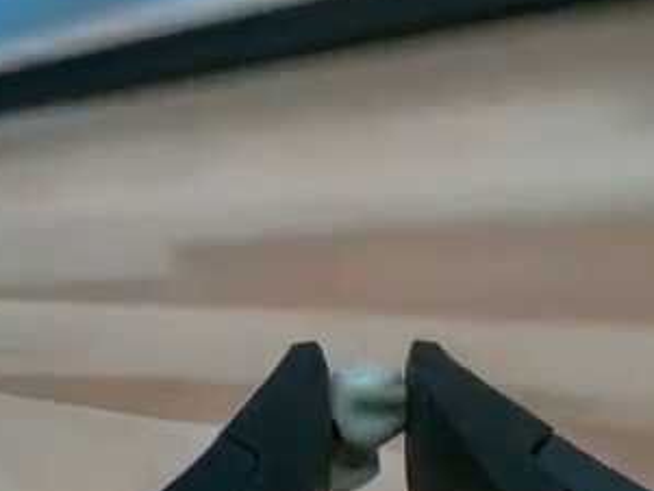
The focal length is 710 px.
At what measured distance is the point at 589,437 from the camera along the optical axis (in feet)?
0.628

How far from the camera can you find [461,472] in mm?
74

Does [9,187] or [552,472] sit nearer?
[552,472]

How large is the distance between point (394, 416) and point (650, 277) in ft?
0.401

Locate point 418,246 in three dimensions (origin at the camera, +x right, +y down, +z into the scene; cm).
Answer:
(2.9, 0.0, 22.7)

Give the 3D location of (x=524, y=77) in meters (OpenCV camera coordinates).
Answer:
(0.061, -0.052, 0.220)

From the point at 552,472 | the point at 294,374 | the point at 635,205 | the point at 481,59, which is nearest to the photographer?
the point at 552,472

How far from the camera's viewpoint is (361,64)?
0.250 metres

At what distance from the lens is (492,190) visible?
0.717 ft

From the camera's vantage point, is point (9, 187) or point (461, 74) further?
point (9, 187)

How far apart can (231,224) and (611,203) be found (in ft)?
0.438

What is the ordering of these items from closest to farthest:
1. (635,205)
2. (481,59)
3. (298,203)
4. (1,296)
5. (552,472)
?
(552,472), (635,205), (481,59), (298,203), (1,296)

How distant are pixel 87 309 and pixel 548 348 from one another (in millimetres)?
189

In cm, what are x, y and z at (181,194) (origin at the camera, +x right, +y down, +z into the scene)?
(-5.8, -2.0, 28.0)

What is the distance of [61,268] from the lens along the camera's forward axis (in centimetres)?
30.6

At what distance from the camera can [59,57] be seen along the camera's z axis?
31.7cm

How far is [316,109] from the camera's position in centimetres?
25.6

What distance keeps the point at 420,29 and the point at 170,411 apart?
165mm

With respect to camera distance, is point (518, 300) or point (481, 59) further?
point (481, 59)

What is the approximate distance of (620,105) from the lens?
204 millimetres

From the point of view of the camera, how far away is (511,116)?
0.220 meters

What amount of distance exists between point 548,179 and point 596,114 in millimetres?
23
